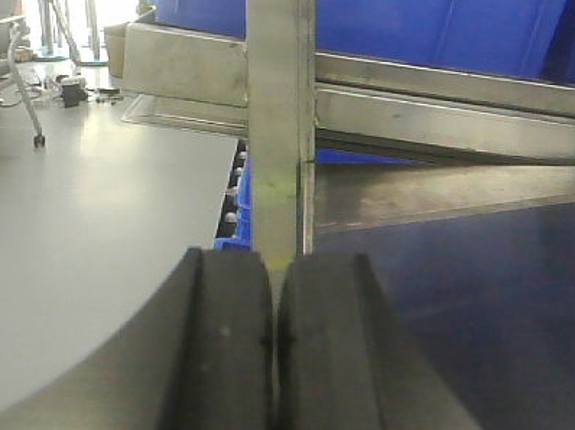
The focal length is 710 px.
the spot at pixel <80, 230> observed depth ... 2.1 meters
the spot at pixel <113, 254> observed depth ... 2.0 meters
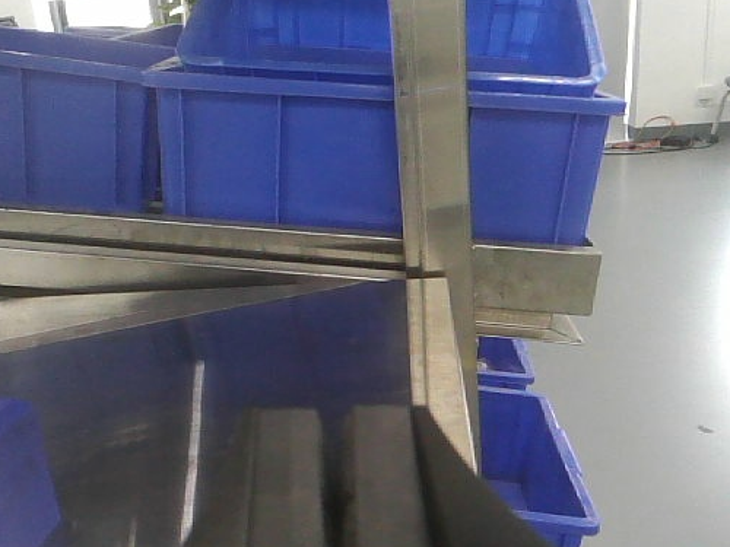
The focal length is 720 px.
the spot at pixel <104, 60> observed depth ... 0.9 meters
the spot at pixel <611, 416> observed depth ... 1.7 meters
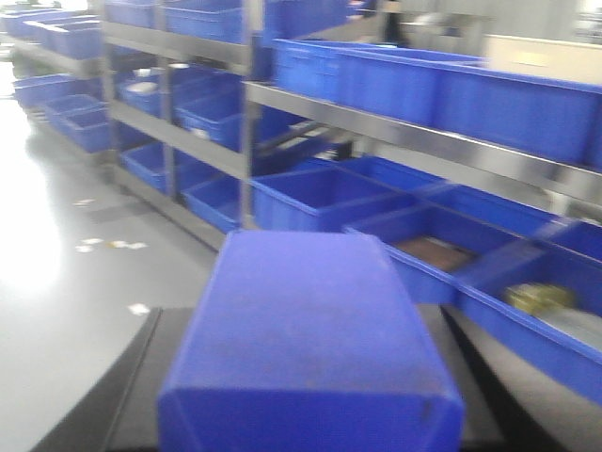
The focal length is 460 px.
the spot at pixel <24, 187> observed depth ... 2.8 meters
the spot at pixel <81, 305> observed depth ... 1.8 meters
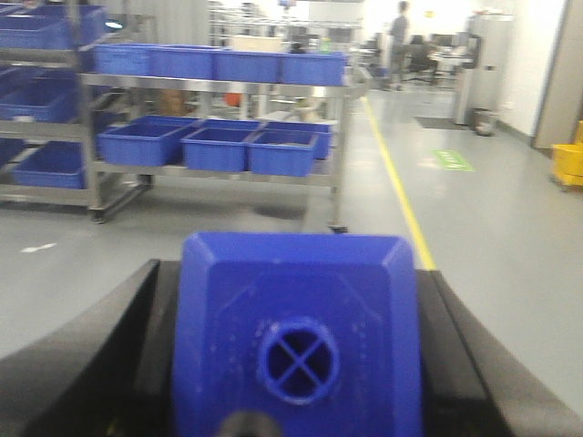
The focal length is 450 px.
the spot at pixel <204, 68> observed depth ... 2.1 meters
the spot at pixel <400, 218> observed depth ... 2.7 meters
